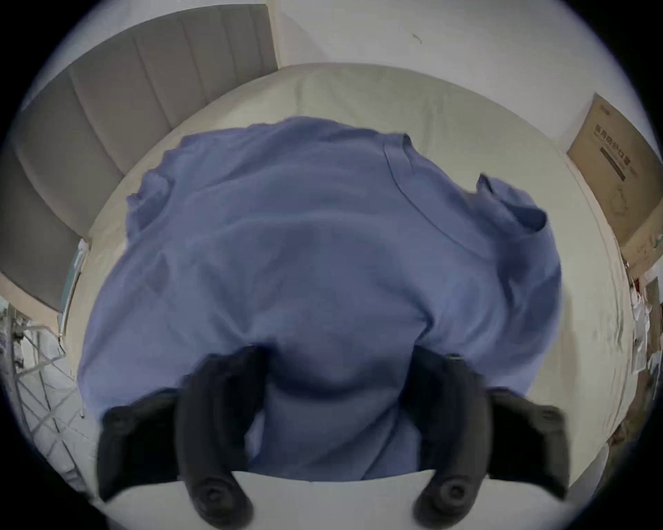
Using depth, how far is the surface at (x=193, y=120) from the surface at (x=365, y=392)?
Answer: Estimated: 547 millimetres.
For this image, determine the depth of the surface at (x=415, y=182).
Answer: Somewhere near 151 millimetres.
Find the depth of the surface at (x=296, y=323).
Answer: I'd say 133 millimetres.
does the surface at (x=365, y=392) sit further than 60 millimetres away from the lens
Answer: yes
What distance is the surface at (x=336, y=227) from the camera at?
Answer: Around 164 millimetres.
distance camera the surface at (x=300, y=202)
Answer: Depth: 179 millimetres.
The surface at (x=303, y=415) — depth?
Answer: It's about 108 millimetres away.
